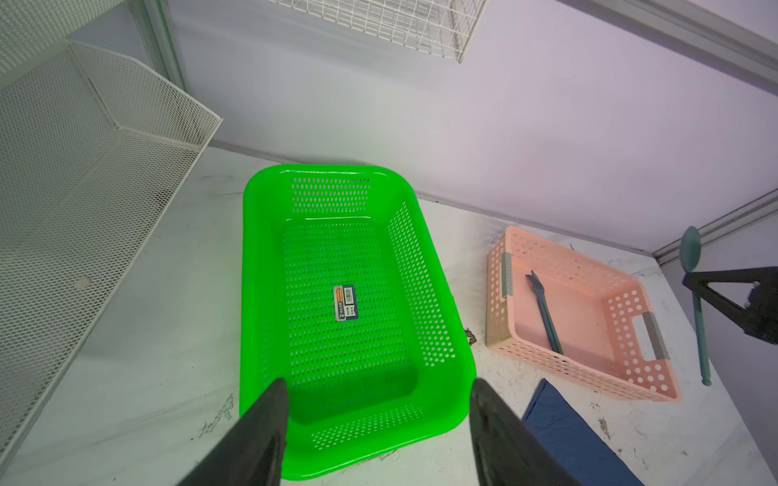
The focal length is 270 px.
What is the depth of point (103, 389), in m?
0.314
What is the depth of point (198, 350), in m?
0.356
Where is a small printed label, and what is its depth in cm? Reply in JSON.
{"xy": [344, 292], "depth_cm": 44.2}
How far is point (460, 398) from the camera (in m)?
0.319
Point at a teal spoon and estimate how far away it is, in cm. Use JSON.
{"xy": [690, 241], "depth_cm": 34.5}
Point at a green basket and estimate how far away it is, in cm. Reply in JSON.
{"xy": [377, 371], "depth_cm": 39.5}
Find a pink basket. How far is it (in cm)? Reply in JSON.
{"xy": [595, 297], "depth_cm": 58.6}
